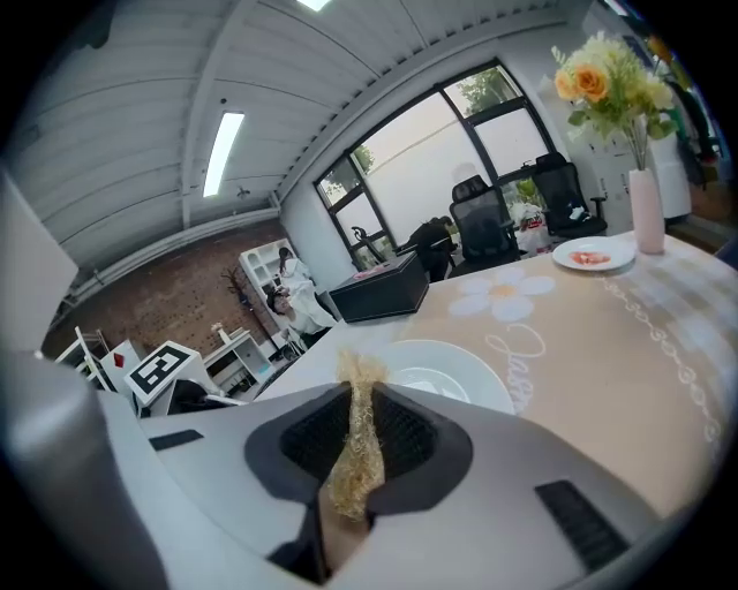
more distant: the plate at pixel (450, 376) or point (480, 330) ... Point (480, 330)
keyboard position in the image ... Not visible
d(point (236, 222), point (265, 333)) ... 2.1 meters
point (204, 259) distance from viewpoint ... 2.3 meters
